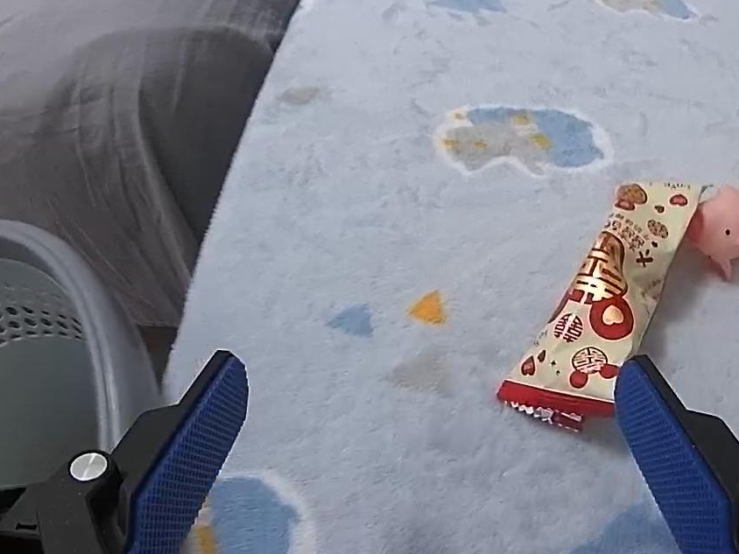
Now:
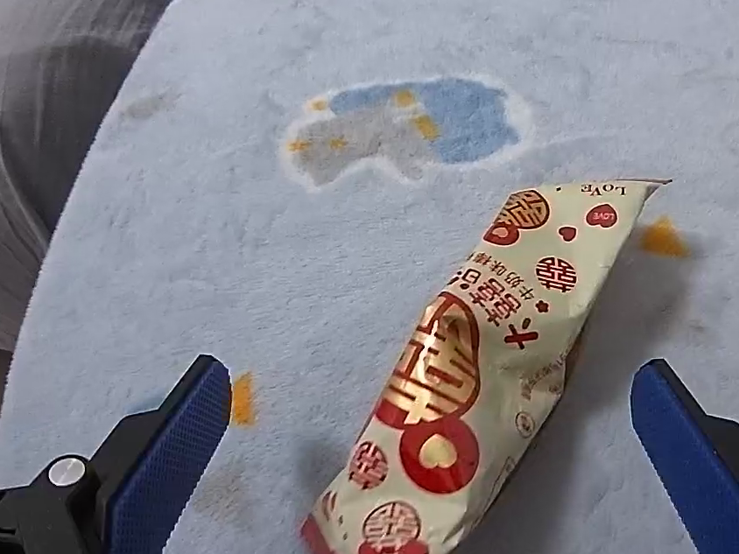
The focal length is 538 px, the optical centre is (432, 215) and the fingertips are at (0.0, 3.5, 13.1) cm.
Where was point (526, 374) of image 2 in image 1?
[643, 285]
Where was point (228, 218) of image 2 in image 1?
[402, 186]
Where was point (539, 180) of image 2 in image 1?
[628, 181]
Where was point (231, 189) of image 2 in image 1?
[400, 166]
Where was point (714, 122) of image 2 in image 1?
[727, 159]
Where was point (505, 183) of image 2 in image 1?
[599, 183]
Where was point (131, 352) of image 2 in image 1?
[331, 276]
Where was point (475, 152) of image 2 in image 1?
[577, 161]
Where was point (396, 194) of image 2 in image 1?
[527, 183]
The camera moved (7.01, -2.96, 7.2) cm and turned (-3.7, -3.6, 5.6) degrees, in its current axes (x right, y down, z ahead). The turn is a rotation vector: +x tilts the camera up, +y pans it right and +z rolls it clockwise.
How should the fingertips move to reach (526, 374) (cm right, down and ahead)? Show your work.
Same point in image 1: (643, 285)
Lens distortion: too large to triangulate
Depth by eye ≈ 10.7 cm
Right of the camera ≈ 2.0 cm
Down from the camera ≈ 3.3 cm
From the fingertips = (right, down, depth) − fingertips = (2.0, 3.3, 10.7) − (0.0, 3.5, 13.1) = (2.0, -0.2, -2.4) cm
Between the fingers? yes
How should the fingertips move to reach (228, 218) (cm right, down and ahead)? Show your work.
Same point in image 1: (402, 186)
Lens distortion: small
Corrected for the turn = (402, 186) rotated by (3.7, 3.6, -5.6) degrees = (431, 153)
Disparity in x = 431 − 228 = 203 px
Pixels from centre = 431 − 432 = -1 px
Depth = (focal length × move right − pixels from centre × move ahead) / disparity = (538 × 7.01 − (-1) × 7.2) / 203 = (3771.38 − (-7.2)) / 203 = 3778.58 / 203 = 18.6 cm
Right of the camera ≈ -7.4 cm
Down from the camera ≈ 0.1 cm
From the fingertips = (right, down, depth) − fingertips = (-7.4, 0.1, 18.6) − (0.0, 3.5, 13.1) = (-7.4, -3.4, 5.5) cm
Between the fingers? no
